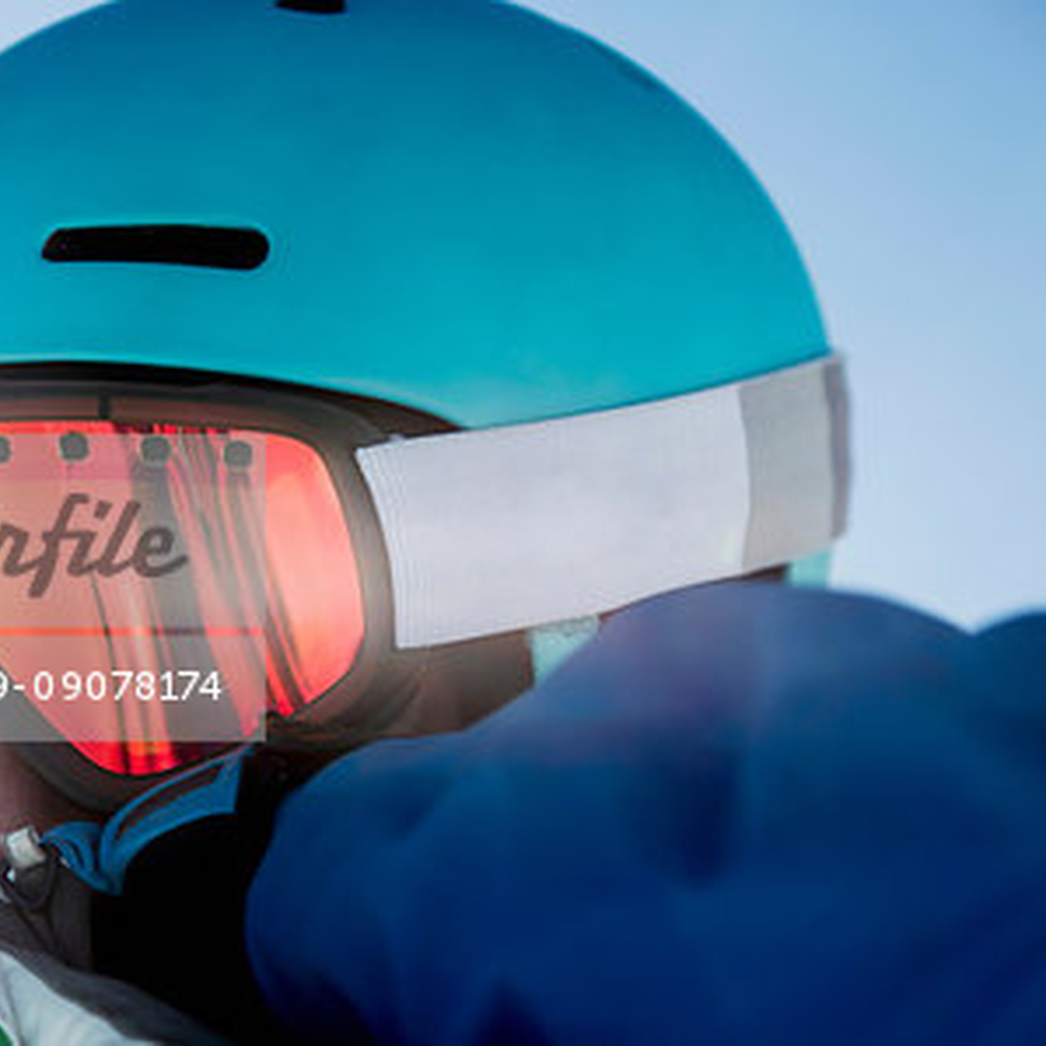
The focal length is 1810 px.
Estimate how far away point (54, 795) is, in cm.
45.7
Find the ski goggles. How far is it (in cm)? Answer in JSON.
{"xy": [246, 547], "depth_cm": 43.7}
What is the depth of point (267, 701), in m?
0.438
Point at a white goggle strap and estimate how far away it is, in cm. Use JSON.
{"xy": [610, 505], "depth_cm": 43.4}
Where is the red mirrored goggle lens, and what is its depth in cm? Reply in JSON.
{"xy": [120, 596], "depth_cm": 44.6}
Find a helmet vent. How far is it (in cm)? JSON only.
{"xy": [162, 246], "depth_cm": 44.6}
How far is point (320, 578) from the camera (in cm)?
43.2
